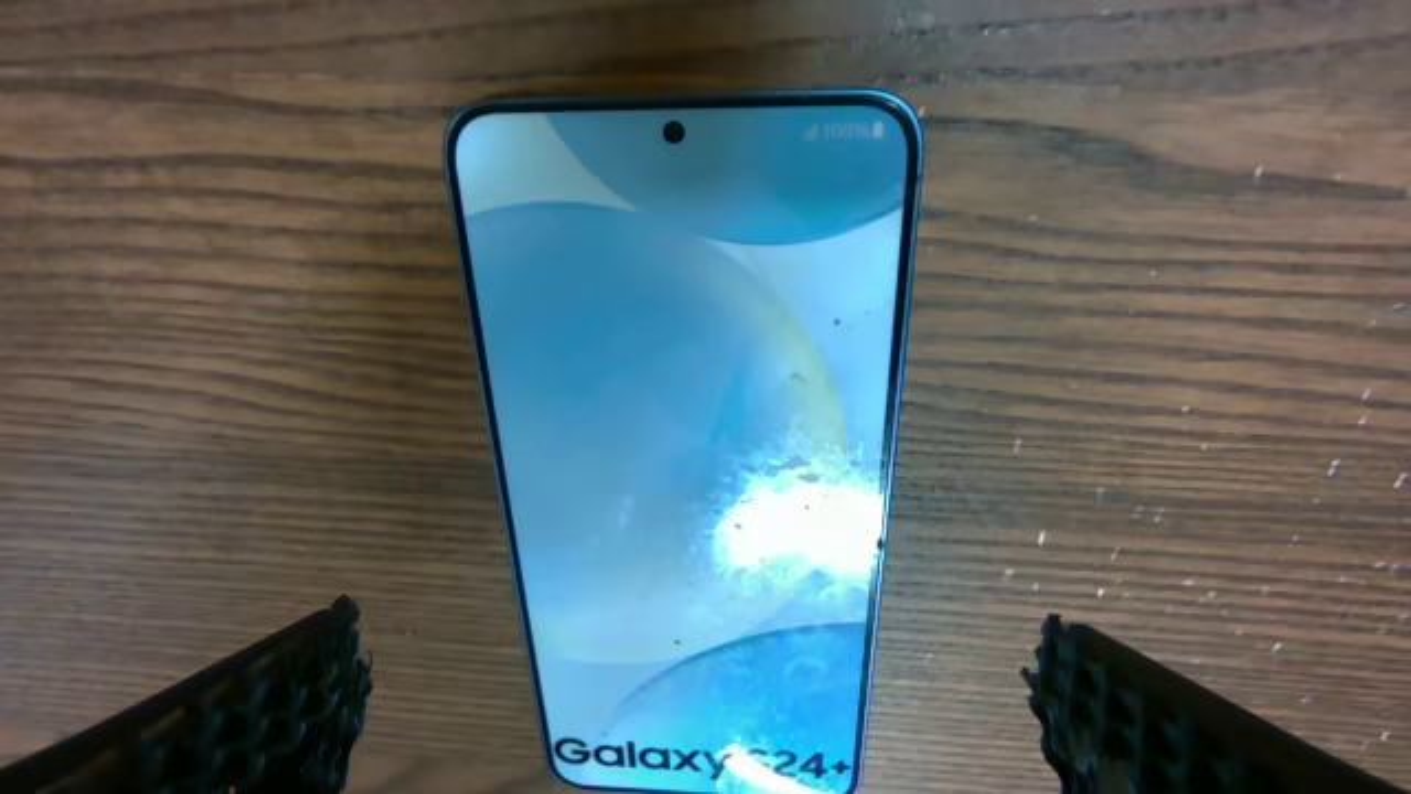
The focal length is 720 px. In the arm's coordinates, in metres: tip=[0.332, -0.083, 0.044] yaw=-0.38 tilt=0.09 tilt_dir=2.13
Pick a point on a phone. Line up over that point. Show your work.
Phone: at (706, 739)
Spot straight below the gripper: (718, 488)
Gap right in the image ≈ -0.002 m
Gap up in the image ≈ -0.068 m
Image right, in the arm's axes = (cos(yaw), sin(yaw)) = (cos(-0.38), sin(-0.38)) = (0.929, -0.371)
Image up, in the arm's axes = (-sin(yaw), cos(yaw)) = (0.371, 0.929)
Move = gap right · image right + gap up · image up = -0.002 · (0.929, -0.371) + (-0.068) · (0.371, 0.929) = (-0.027, -0.062) m
Goal = tip + move = (0.332, -0.083) + (-0.027, -0.062) = (0.305, -0.145) m
Distance to move = √((-0.027)² + (-0.062)²) = 0.068 m
Lined up to begin with (within 0.02 m)? 0.068 ≥ 0.02, so no
